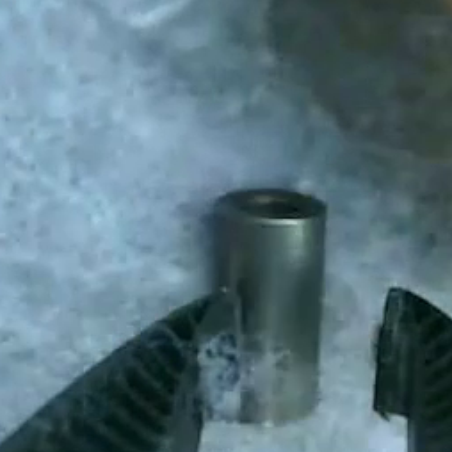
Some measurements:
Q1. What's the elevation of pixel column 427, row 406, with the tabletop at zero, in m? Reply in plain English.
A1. Measured up from the tabletop, pixel column 427, row 406 is at 0.040 m.

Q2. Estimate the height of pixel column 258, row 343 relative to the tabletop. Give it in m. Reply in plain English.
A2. Measured up from the tabletop, pixel column 258, row 343 is at 0.023 m.

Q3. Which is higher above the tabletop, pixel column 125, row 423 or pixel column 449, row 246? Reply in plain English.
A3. The one that's higher is pixel column 125, row 423.

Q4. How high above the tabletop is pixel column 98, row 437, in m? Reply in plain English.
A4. Measured up from the tabletop, pixel column 98, row 437 is at 0.045 m.

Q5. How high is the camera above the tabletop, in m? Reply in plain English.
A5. The lens's height over the tabletop is 0.132 m.

